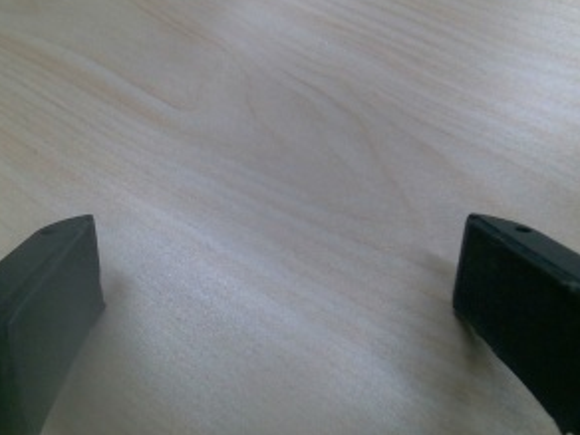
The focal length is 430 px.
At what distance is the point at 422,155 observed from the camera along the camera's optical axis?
0.410ft

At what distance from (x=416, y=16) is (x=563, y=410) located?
5.06 inches

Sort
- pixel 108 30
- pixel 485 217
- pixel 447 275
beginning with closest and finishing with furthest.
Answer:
pixel 485 217
pixel 447 275
pixel 108 30

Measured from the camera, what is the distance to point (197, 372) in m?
0.09

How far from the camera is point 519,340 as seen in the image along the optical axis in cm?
7.5

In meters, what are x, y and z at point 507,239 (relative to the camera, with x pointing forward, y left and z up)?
(0.079, -0.037, -0.004)

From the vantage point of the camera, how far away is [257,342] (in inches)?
3.81

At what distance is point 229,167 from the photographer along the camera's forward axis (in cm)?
11.7

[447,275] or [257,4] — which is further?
[257,4]

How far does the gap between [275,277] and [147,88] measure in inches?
2.78

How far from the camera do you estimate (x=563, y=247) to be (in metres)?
0.08

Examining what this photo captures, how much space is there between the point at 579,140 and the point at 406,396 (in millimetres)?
91

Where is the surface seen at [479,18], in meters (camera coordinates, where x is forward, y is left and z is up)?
(0.154, -0.064, 0.068)

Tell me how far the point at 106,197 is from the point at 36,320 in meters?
0.06

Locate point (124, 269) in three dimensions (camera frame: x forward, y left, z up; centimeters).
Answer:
(10.1, 4.0, -1.3)

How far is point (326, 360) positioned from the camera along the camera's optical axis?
97mm

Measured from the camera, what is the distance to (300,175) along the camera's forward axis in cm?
11.8

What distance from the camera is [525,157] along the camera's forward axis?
12.8 centimetres

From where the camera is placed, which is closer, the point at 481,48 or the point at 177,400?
the point at 177,400

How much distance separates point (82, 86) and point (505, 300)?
0.405 feet

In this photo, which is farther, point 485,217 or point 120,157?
point 120,157

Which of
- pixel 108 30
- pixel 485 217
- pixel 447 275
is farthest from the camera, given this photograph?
pixel 108 30

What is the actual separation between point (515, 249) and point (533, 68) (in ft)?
0.31
